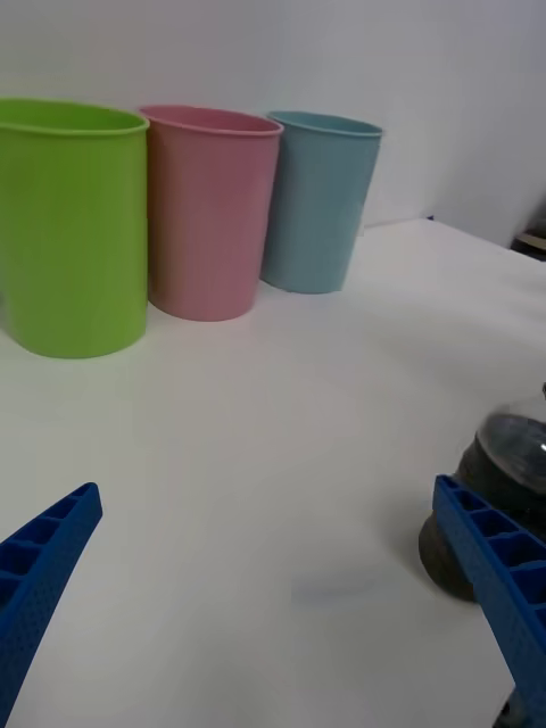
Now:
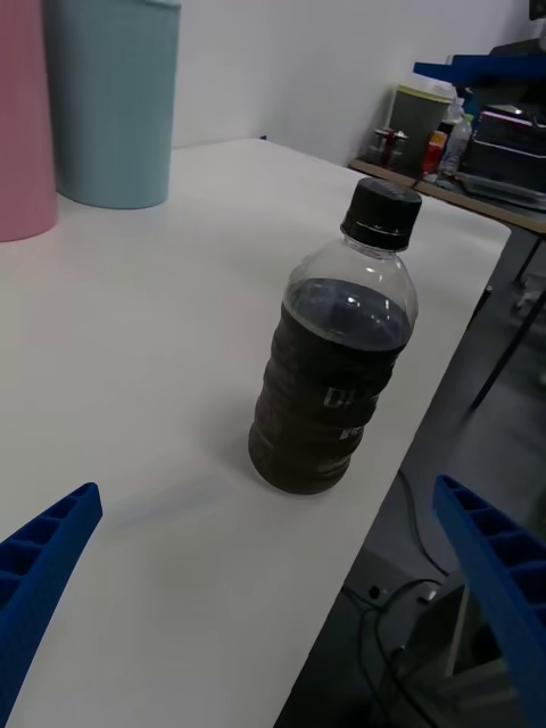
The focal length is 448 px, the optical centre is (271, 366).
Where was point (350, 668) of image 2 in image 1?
out of view
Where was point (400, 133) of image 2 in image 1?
out of view
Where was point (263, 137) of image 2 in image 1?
[430, 217]
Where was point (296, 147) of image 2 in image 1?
[463, 224]
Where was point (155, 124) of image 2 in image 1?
[347, 226]
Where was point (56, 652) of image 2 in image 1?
[265, 690]
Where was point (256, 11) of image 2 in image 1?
[442, 113]
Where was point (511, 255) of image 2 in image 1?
out of view
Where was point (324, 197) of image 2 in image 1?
[493, 286]
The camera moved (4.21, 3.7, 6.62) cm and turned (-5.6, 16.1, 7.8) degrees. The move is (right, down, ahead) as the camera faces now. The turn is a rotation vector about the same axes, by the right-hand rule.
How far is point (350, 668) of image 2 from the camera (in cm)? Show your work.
Same point in image 1: out of view, so can't triangulate
Depth by eye ≈ 92.0 cm
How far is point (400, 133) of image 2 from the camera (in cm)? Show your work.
Same point in image 1: out of view, so can't triangulate
Depth by eye ≈ 162.1 cm
